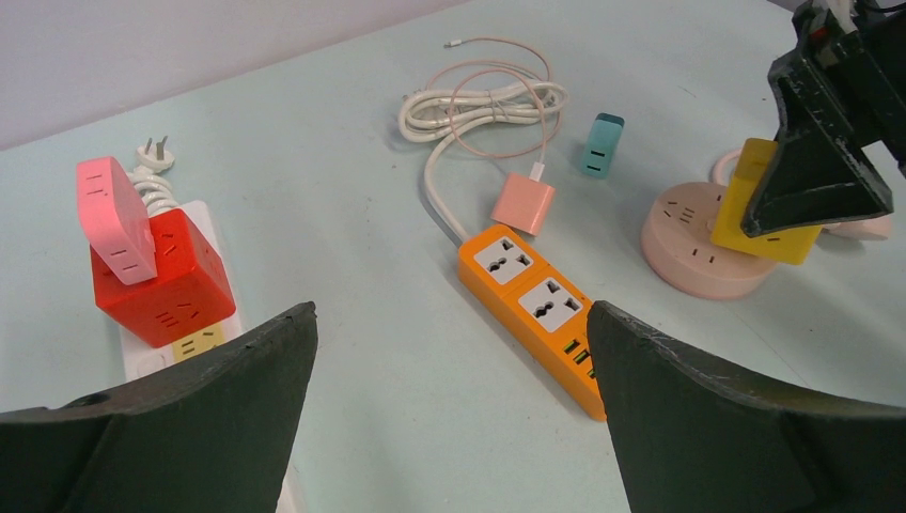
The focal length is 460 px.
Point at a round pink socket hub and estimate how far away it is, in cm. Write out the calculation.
Location: (715, 273)
Edges: (664, 192), (735, 297)
Apparent size = √((735 − 664)² + (297 − 192)²) = 127 px
True size ≈ 9.8 cm
Depth = focal length × true size ÷ apparent size = 460 × 9.8 ÷ 127 = 35.5 cm
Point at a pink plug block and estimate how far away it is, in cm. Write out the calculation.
Location: (108, 202)
Edges: (96, 159), (132, 283)
Apparent size = √((132 − 96)² + (283 − 159)²) = 129 px
True size ≈ 7.1 cm
Depth = focal length × true size ÷ apparent size = 460 × 7.1 ÷ 129 = 25.3 cm
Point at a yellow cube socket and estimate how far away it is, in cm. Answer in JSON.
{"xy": [784, 246], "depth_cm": 31.0}
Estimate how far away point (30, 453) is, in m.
0.05
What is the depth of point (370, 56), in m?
0.57
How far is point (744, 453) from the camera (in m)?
0.07
